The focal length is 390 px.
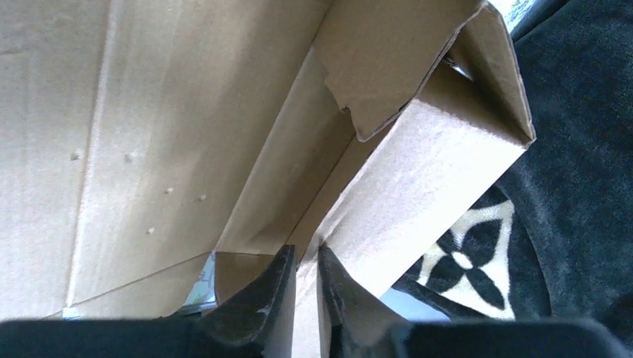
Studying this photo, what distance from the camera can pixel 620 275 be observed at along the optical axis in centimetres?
33.5

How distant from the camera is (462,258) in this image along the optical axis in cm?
36.3

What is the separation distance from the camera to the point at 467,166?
136 mm

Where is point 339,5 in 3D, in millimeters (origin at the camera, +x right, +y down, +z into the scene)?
(8, -64, 144)

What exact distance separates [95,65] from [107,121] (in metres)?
0.022

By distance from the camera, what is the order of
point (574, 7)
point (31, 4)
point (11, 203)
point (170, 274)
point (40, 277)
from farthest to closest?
point (574, 7)
point (170, 274)
point (40, 277)
point (11, 203)
point (31, 4)

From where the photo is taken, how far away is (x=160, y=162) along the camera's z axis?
0.162 metres

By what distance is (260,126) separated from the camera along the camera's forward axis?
18.7 centimetres

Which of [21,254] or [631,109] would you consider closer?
[21,254]

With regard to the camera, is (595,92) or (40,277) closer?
(40,277)

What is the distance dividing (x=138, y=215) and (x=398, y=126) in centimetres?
12.7

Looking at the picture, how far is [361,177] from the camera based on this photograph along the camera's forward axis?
12.7 centimetres

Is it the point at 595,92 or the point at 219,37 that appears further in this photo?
the point at 595,92

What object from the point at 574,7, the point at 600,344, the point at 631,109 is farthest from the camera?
the point at 574,7

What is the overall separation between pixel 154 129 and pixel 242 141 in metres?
0.049

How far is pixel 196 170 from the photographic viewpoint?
0.598ft

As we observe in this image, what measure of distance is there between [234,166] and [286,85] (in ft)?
0.173

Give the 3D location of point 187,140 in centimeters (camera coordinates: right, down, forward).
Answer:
(-5.5, -1.6, 16.4)

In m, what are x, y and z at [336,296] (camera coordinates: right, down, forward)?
(0.005, 0.031, 0.100)

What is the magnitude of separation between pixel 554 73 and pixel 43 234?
38.8 centimetres

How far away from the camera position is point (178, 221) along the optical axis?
0.203 metres

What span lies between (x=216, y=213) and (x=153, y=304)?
0.087 metres

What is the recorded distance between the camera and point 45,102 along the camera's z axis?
111mm
